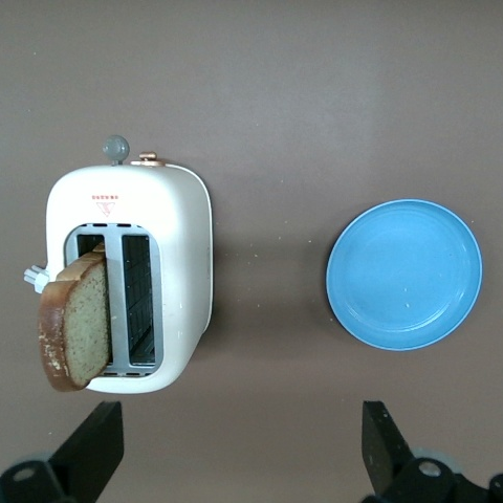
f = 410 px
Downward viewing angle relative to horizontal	79°
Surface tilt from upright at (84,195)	85°
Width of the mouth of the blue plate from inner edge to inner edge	187 millimetres
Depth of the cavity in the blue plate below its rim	16 millimetres
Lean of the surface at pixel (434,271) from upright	87°
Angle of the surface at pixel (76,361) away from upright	0°
